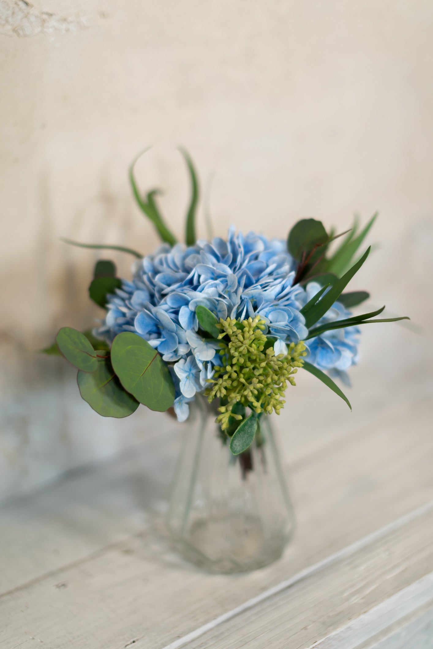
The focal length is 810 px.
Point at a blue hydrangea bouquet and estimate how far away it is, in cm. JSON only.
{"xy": [220, 320], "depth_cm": 61.2}
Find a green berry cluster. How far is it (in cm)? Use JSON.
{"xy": [252, 370], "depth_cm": 61.7}
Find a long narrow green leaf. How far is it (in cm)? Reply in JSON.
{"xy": [343, 324], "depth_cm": 63.9}
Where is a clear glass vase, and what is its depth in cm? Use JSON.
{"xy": [228, 498], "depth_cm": 73.1}
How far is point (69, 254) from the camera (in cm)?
81.2
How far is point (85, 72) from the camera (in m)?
0.77
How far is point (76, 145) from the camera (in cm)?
78.2
